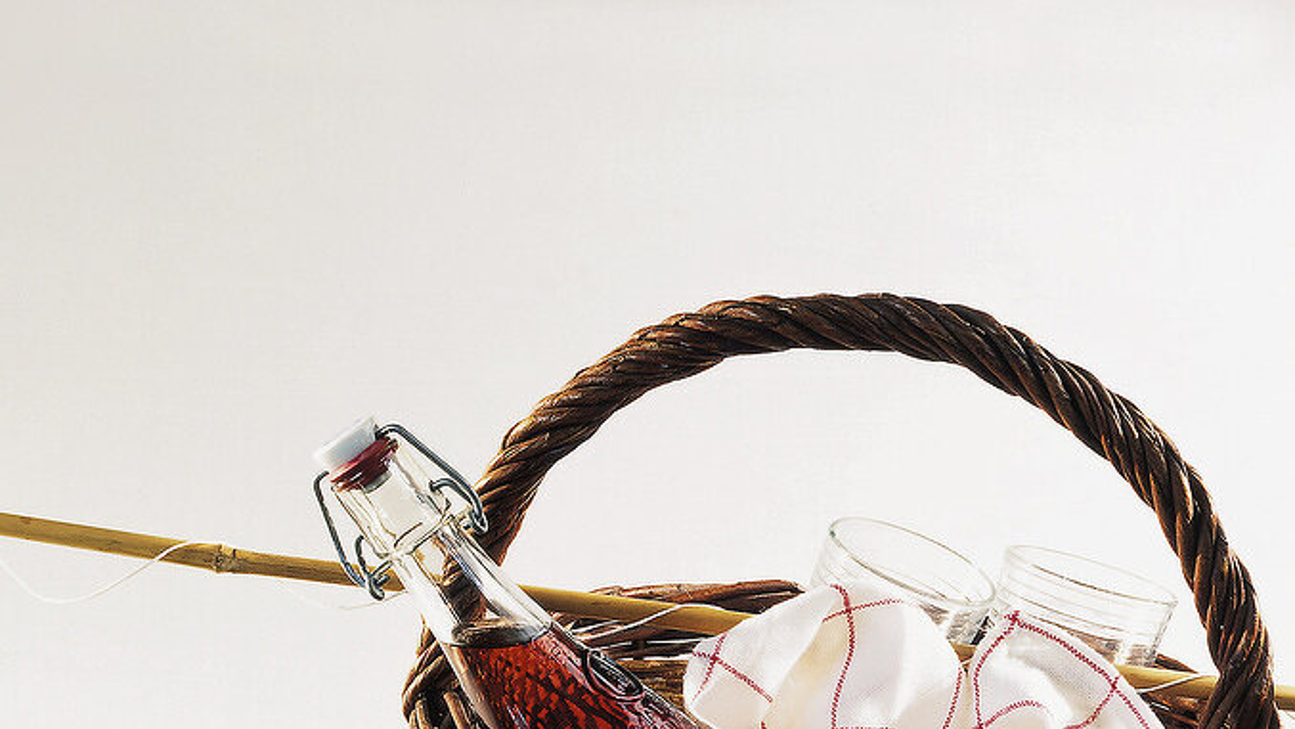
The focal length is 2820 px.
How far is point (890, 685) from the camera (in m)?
1.20
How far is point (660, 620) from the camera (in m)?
1.32
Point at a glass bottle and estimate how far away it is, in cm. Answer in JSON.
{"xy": [536, 664], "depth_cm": 114.9}
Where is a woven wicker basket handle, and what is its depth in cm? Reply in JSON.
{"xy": [984, 358], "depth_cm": 110.7}
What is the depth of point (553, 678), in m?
1.15
